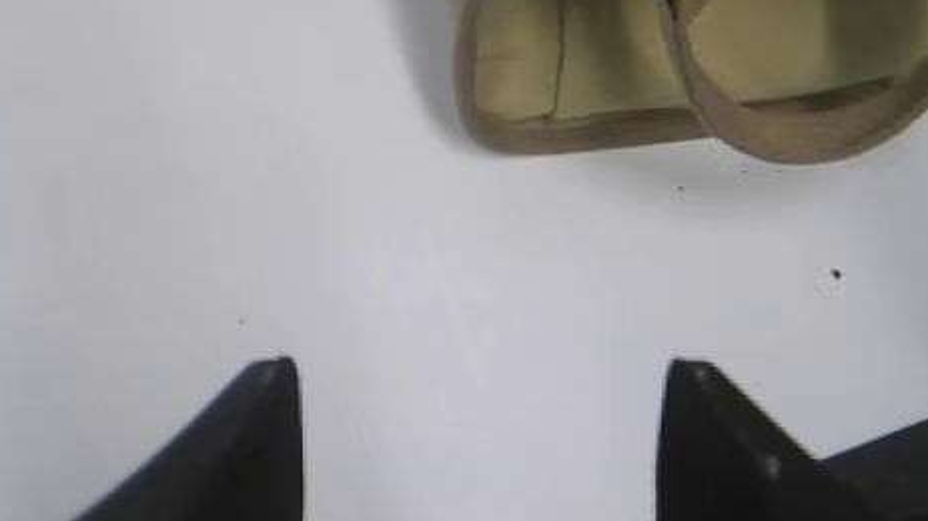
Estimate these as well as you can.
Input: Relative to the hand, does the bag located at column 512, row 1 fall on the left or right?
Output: I'm going with right.
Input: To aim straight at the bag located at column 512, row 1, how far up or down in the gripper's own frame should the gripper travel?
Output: 0.009 m up in the wrist view.
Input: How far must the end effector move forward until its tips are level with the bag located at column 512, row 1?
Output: Still 0.236 m.
